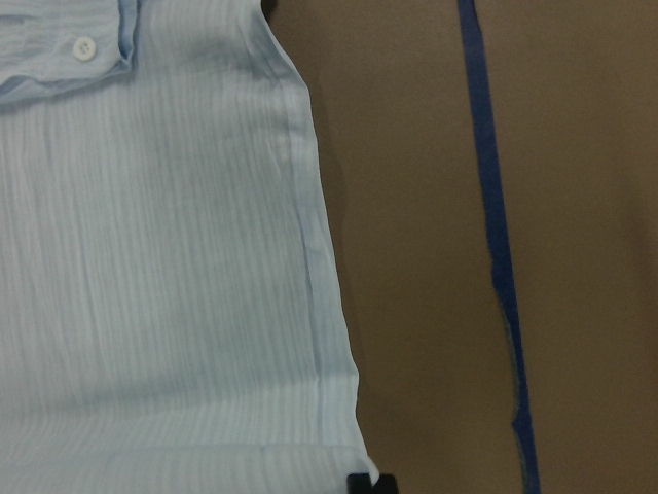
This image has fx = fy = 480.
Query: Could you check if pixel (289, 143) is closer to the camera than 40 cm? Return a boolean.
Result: true
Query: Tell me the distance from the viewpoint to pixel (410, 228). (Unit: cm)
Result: 23.0
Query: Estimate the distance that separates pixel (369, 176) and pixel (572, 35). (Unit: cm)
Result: 11.5
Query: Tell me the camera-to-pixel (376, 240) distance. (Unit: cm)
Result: 23.2
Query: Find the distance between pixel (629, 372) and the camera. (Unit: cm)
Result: 21.3
